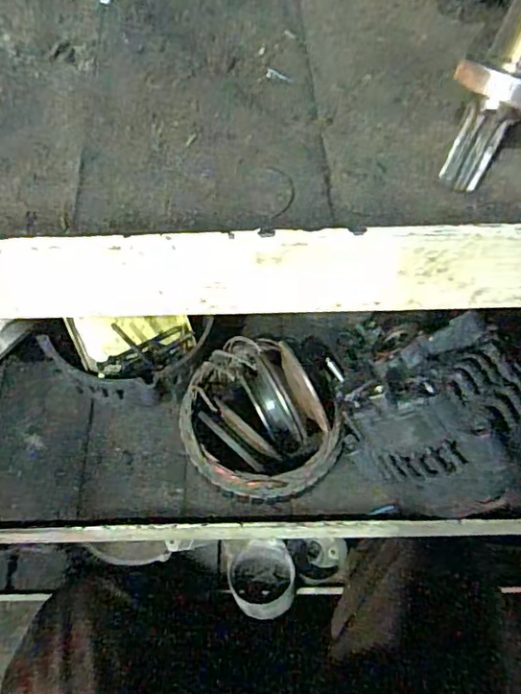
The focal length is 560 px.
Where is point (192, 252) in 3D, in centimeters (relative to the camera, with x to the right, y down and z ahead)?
(-2.0, -2.8, 16.9)

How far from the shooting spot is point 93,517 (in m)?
0.464

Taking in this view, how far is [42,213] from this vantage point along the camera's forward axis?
193mm

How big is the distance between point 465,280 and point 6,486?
43.6 cm

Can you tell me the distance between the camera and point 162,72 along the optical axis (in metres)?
0.235

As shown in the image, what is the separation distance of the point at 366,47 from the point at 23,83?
0.459 feet

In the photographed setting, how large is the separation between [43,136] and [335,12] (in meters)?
0.138

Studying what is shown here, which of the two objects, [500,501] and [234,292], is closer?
[234,292]

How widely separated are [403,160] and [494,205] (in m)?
0.036

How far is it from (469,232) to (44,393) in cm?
45.0

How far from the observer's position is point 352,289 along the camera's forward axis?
18.7 cm

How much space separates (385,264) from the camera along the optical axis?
0.578 feet

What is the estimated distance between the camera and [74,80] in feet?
0.762

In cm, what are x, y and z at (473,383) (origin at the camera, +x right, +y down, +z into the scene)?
(13.3, 2.3, 35.1)

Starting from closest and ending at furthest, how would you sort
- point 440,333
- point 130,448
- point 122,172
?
point 122,172
point 440,333
point 130,448

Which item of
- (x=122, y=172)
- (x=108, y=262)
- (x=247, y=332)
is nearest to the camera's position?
(x=108, y=262)

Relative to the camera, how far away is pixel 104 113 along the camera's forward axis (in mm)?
220

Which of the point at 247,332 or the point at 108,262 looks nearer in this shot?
the point at 108,262

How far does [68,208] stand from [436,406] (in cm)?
24.7

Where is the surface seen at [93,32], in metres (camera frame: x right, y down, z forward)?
(-0.072, -0.135, 0.251)

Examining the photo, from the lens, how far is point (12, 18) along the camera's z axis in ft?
0.840

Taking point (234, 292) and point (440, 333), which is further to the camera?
point (440, 333)

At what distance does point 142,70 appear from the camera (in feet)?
0.775
